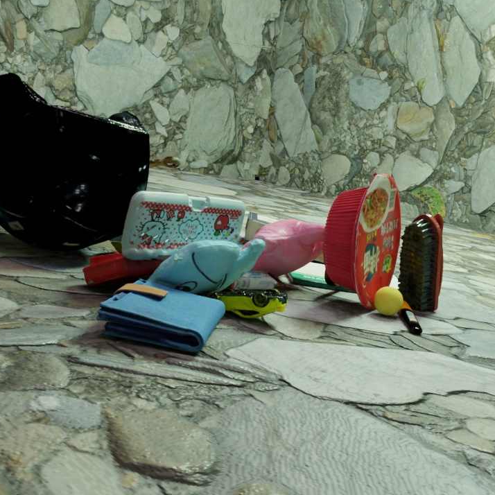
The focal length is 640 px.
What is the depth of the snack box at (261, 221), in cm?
126.9
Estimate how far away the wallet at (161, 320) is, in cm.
64.6
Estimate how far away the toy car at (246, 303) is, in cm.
74.6
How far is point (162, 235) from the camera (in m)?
0.762
